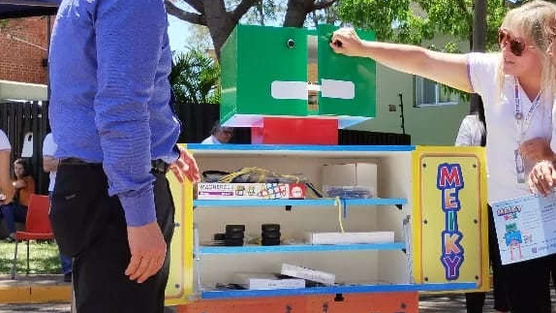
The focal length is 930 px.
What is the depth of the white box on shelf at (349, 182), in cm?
430.5
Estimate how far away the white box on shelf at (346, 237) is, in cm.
397.3
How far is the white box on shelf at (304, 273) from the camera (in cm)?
395.1
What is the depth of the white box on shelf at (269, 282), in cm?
385.5
